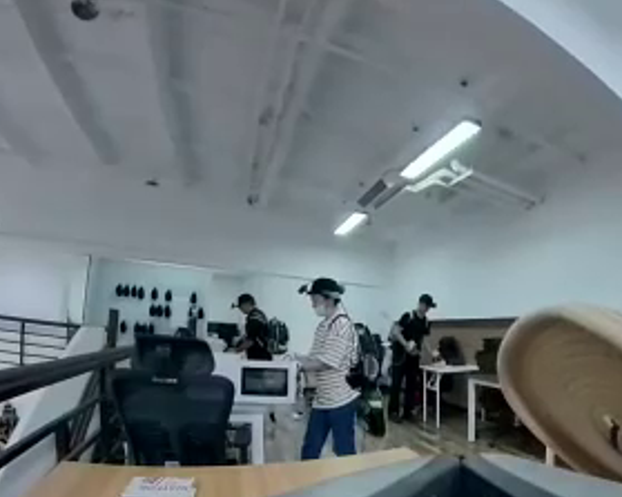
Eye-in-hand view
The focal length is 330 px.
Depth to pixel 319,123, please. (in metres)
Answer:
Estimated at 4.236 metres.
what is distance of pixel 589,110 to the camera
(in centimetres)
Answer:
Roughly 110.2 centimetres.
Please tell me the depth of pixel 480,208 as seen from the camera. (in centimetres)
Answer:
Looks like 478.4 centimetres.
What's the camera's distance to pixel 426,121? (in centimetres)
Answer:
It's roughly 363.5 centimetres from the lens.
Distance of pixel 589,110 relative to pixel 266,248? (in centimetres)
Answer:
It's about 625.8 centimetres.
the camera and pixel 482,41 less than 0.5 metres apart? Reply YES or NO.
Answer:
NO
